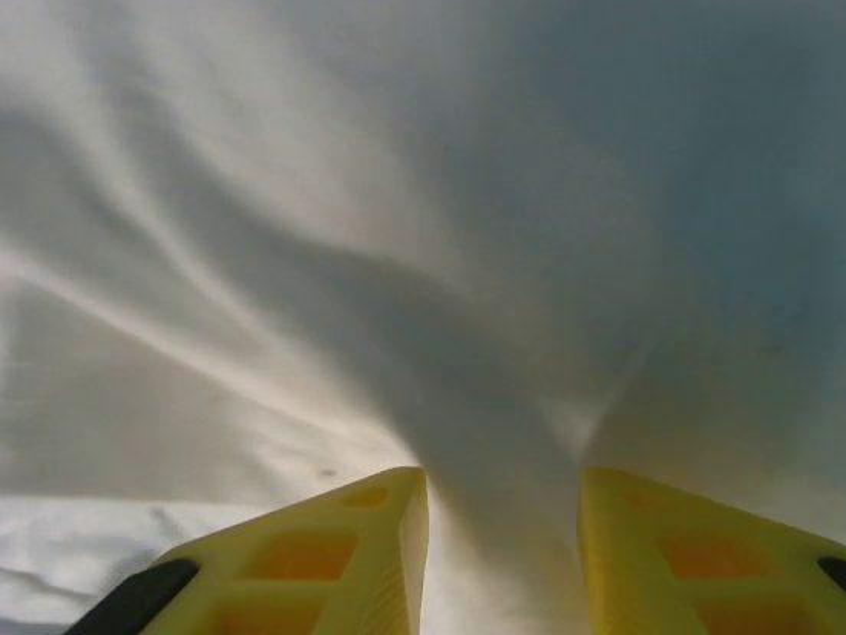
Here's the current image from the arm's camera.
How far is the cloth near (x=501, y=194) in front of your fingers, counting only the direction they point? About 1.5cm along the axis.
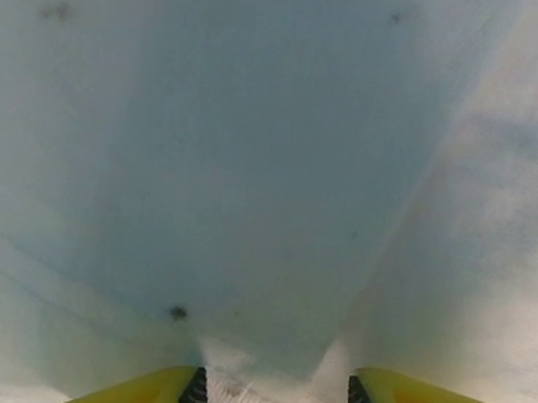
How far is the cloth near (x=286, y=116) in front of your fingers, counting only the direction they point? About 1.3cm along the axis.
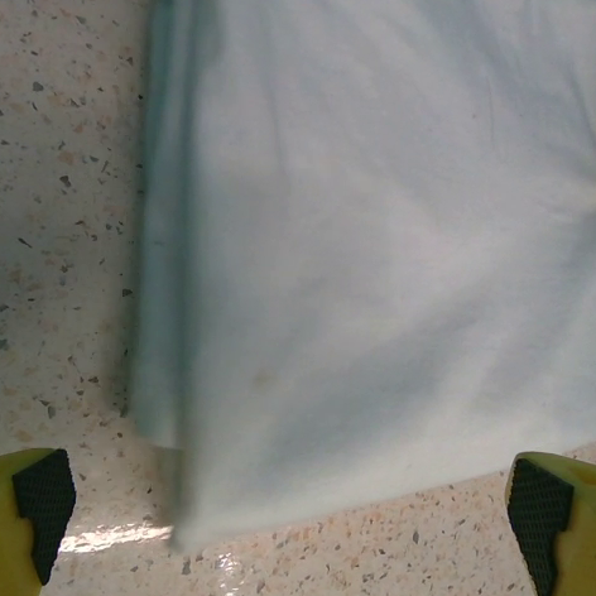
How far is the cloth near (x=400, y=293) in front of your fingers, counting only the direction they point? About 10.2cm along the axis.
